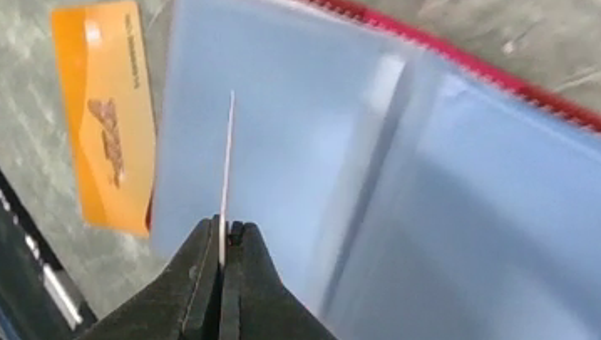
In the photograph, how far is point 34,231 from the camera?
323 mm

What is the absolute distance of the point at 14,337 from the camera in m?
0.354

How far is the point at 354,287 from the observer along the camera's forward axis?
20.3cm

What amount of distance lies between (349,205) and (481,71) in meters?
0.050

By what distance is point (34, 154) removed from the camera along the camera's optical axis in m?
0.305

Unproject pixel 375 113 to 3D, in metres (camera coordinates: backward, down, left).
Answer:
(-0.181, -0.014, -0.018)

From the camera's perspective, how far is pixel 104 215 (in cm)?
28.1

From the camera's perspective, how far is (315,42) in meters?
0.182

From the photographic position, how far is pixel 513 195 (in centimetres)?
16.9

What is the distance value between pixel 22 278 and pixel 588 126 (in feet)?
0.891

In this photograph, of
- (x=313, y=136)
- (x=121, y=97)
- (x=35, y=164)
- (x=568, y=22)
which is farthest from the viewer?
(x=35, y=164)

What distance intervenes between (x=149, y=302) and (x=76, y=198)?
20.7 centimetres

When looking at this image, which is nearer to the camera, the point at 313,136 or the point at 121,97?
the point at 313,136

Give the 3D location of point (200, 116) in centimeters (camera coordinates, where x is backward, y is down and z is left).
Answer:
(-20.5, -1.5, 2.9)

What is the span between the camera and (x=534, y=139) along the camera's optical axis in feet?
0.533

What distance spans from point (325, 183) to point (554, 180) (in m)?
0.059

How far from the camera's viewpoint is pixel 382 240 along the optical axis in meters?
0.193

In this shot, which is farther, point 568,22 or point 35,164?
point 35,164

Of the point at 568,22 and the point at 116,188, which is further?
the point at 116,188

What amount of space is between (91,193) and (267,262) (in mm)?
182

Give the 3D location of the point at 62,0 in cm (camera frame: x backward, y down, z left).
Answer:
(-26.5, -6.3, 8.9)

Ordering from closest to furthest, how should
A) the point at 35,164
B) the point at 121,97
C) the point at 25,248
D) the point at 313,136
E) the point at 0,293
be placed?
the point at 313,136 → the point at 121,97 → the point at 35,164 → the point at 25,248 → the point at 0,293

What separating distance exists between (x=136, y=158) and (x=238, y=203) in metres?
0.065
